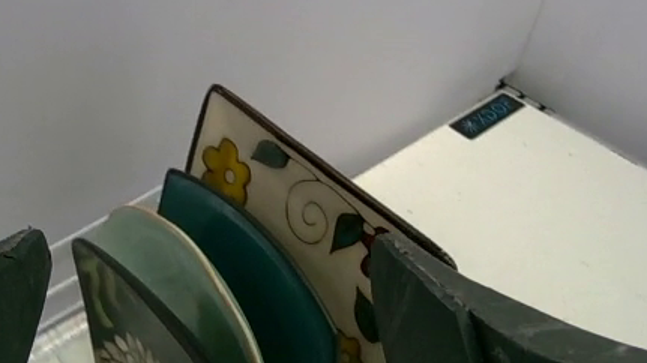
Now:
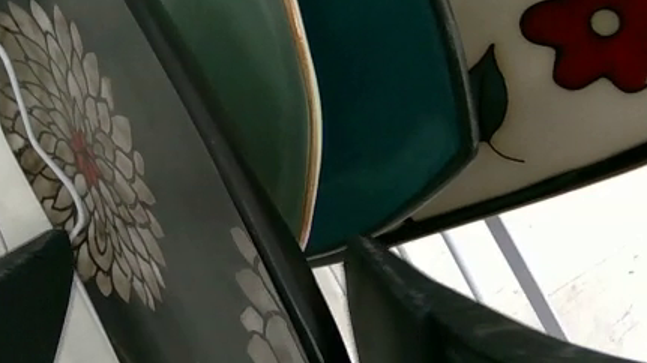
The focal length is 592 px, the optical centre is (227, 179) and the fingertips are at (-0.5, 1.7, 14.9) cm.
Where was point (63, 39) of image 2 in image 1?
[134, 351]
